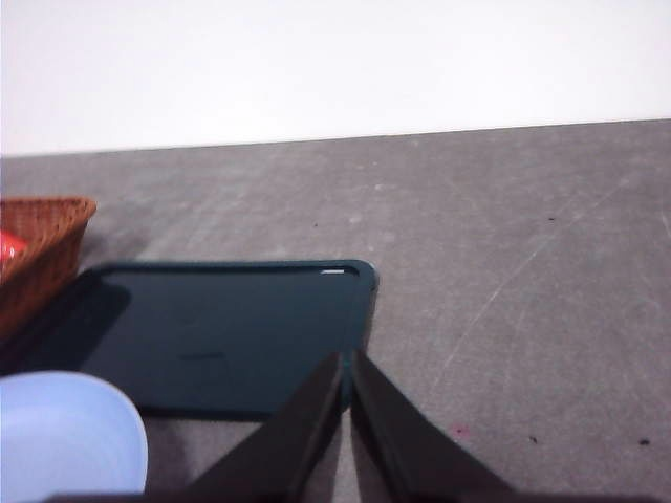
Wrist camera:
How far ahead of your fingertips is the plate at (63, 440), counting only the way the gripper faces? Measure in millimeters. 116 millimeters.
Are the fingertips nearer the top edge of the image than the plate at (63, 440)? Yes.
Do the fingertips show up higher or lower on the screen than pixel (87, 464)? Higher.
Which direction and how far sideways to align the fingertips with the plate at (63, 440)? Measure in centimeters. Left: 16.6 centimeters.
